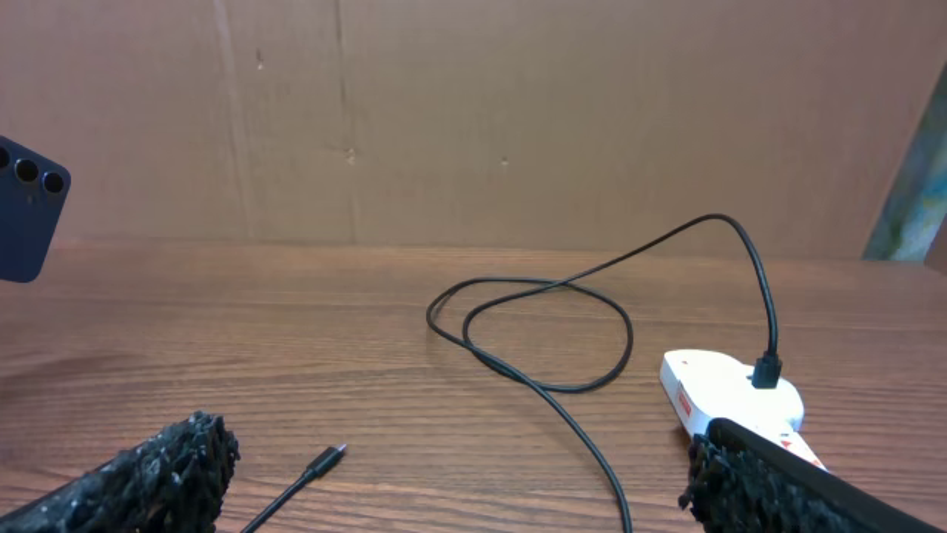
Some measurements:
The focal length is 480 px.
**Question:** To center the gripper on the phone, go left or right? Answer in a sentence.
**Answer:** Horizontally, the phone is offset from the gripper to the left.

**Question:** how far forward along the approach axis is the phone relative to the finger tips
Roughly is fine. Answer in a sentence.
**Answer:** Projected onto the approach axis, the distance from the fingertips to the phone comes to 206 mm.

